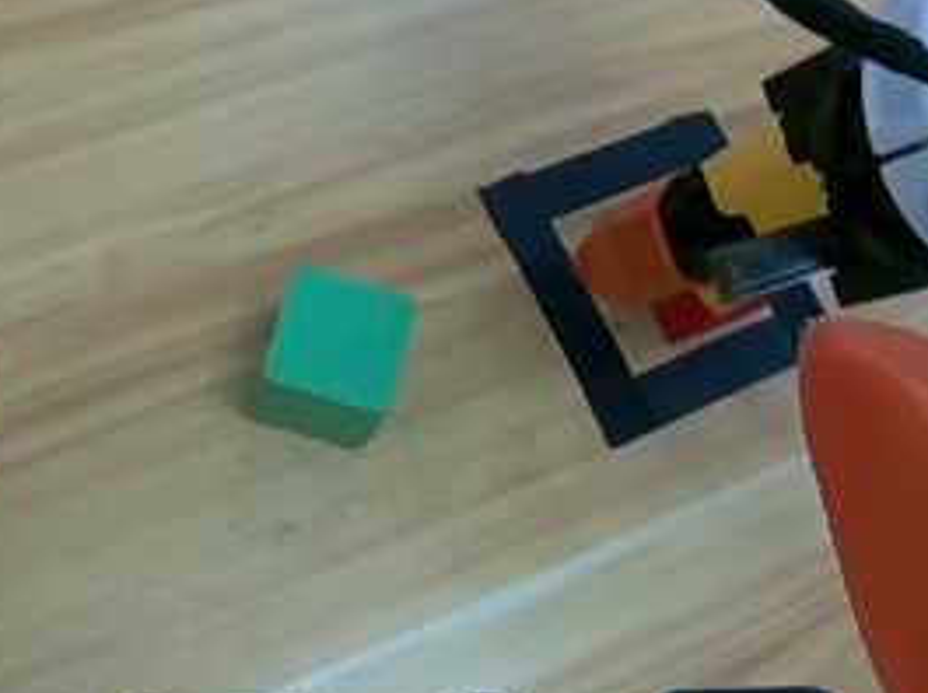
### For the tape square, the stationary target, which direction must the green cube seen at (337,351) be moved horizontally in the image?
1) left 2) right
2) right

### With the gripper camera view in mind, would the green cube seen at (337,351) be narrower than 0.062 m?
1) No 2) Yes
2) Yes

